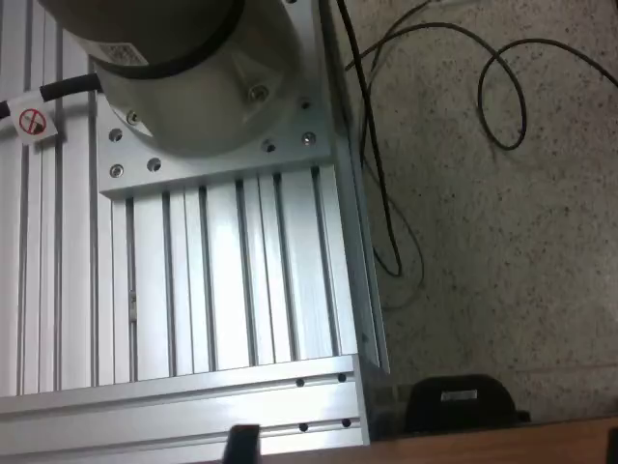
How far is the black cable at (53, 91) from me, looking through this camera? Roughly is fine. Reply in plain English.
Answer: It's about 48 centimetres away.
